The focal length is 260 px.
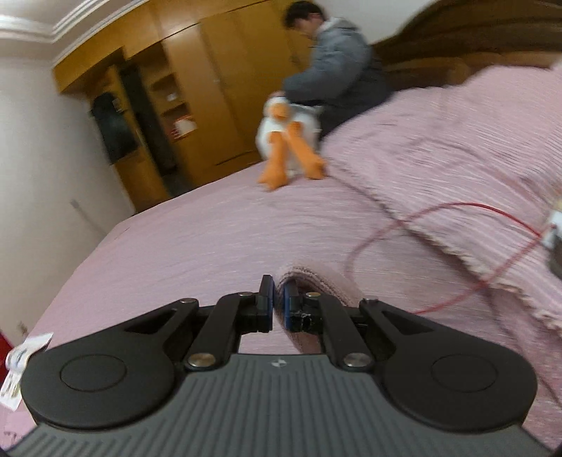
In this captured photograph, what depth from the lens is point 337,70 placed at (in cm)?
109.4

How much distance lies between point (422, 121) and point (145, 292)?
3.074 feet

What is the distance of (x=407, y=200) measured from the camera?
490 millimetres

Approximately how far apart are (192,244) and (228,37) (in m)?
2.542

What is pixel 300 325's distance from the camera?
0.094m

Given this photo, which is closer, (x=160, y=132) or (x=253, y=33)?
(x=253, y=33)

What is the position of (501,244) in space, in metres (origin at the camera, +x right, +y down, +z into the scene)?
(0.285, 0.032, 0.245)

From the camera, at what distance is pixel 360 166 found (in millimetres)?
725

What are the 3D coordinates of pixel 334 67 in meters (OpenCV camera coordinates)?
(0.266, -0.738, 1.089)

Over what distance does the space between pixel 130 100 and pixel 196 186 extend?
59.23 inches

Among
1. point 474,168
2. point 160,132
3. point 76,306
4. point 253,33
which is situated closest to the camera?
point 474,168

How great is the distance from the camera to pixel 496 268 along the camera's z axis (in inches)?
9.43

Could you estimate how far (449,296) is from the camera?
0.330m

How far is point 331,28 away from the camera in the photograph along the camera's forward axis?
1.076m

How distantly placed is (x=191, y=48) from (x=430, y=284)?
2978 millimetres

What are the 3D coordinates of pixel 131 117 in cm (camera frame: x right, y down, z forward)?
(-180.3, -124.5, 263.7)

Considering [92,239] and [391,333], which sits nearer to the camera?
[391,333]

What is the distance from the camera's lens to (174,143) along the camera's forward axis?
2.945m

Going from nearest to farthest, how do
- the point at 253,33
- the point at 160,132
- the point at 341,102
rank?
the point at 341,102
the point at 253,33
the point at 160,132

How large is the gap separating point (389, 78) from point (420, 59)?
1.106 feet

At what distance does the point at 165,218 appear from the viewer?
1202 millimetres

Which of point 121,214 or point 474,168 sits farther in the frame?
point 121,214

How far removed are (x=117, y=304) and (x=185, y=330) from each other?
0.733 m
